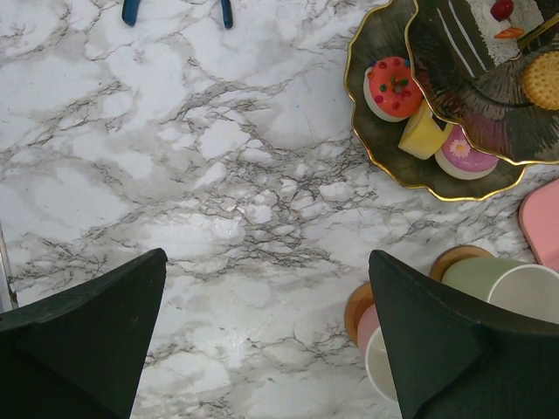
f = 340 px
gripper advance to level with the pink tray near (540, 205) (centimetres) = 18.7
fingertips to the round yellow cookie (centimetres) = 28.0
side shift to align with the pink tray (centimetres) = right 31.7
